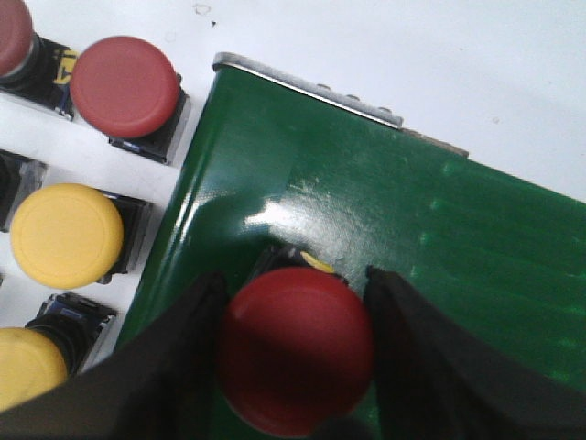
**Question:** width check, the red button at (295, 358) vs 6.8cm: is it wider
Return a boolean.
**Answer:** false

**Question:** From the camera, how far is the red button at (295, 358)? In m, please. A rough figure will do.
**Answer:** 0.11

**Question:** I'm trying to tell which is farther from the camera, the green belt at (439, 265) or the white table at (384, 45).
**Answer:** white table

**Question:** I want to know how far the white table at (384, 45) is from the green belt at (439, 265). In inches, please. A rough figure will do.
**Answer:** 5

